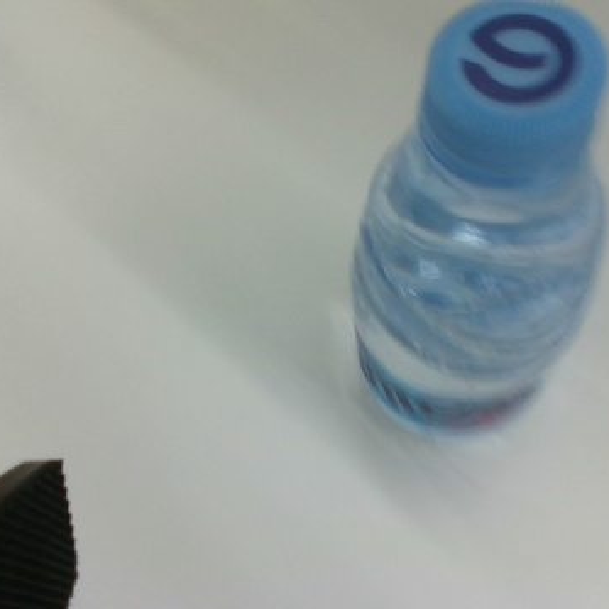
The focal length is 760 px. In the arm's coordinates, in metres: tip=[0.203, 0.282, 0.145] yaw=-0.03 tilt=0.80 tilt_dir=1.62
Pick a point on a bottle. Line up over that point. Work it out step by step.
Bottle: at (437, 369)
Where the gripper would land: (382, 589)
Gap right in the image: about 0.018 m
Gap up in the image: about 0.058 m
Image right, in the arm's axes = (cos(yaw), sin(yaw)) = (cos(-0.03), sin(-0.03)) = (1.000, -0.030)
Image up, in the arm's axes = (-sin(yaw), cos(yaw)) = (0.030, 1.000)
Move = gap right * image right + gap up * image up = 0.018 * (1.000, -0.030) + 0.058 * (0.030, 1.000) = (0.020, 0.057) m
Target = tip + move = (0.203, 0.282) + (0.020, 0.057) = (0.223, 0.339) m
Length of the move = sqrt(0.020^2 + 0.057^2) = 0.060 m
Lined up before moving (within 0.02 m)? 0.060 >= 0.02, so no
